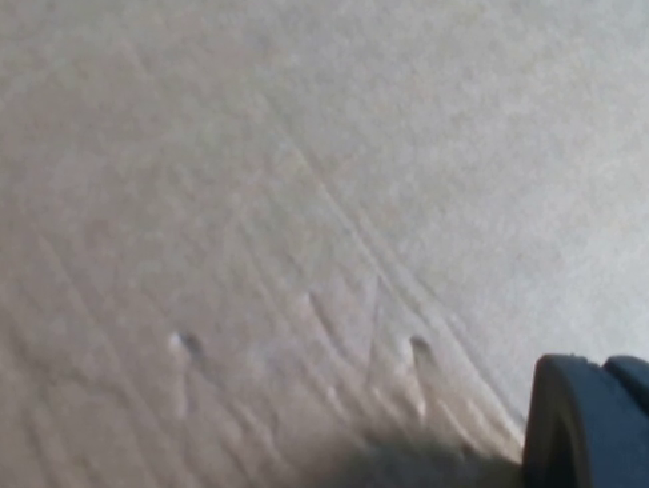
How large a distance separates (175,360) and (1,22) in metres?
0.056

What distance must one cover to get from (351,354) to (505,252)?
3.8 cm

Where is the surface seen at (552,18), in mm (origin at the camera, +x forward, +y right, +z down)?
(177, 48, -48)

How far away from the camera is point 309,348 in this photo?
112 millimetres

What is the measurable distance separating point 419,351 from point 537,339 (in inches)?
0.92

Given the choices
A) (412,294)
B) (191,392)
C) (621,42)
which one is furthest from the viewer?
(621,42)

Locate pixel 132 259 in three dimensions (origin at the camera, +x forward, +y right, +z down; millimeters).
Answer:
(107, -26, 2)

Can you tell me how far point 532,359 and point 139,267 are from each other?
0.064 m

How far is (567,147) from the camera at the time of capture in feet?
0.519

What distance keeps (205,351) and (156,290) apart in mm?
11

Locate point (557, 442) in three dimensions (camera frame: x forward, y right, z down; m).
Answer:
(0.103, 0.029, 0.025)

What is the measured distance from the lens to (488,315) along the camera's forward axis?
0.130 metres

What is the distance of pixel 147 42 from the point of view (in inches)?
4.94

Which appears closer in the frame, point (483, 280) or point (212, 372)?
point (212, 372)

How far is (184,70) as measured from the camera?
12.6 cm

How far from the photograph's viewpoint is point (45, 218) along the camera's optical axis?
0.104 metres

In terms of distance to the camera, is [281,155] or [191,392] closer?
[191,392]

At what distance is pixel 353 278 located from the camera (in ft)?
0.399

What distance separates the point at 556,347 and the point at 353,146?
4.6 cm

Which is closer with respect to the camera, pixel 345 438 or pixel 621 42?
pixel 345 438

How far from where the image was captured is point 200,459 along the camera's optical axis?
0.322 feet

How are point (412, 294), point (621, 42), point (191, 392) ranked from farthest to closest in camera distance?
point (621, 42)
point (412, 294)
point (191, 392)

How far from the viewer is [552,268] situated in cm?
14.1
